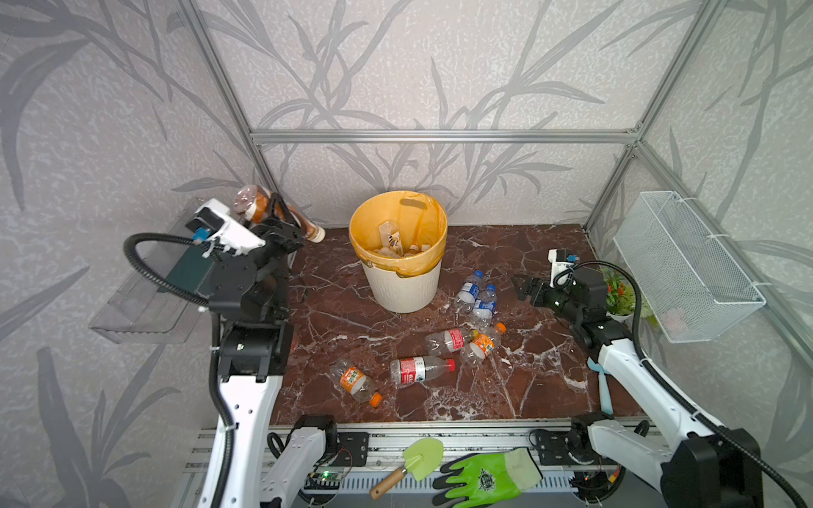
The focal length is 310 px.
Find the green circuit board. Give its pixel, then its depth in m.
(314, 481), 0.730 m
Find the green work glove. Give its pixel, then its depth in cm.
(476, 480), 69.6 cm
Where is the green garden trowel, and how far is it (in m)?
(421, 457), 0.732 m
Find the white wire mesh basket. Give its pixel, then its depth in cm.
(703, 299), 61.9 cm
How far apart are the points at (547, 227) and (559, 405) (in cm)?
67.1
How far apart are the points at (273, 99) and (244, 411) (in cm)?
83.7
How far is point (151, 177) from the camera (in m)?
0.643
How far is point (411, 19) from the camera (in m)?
0.752
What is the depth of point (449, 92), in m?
0.887
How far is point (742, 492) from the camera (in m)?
0.395
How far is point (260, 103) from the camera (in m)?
0.894
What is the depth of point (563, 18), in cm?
75.3
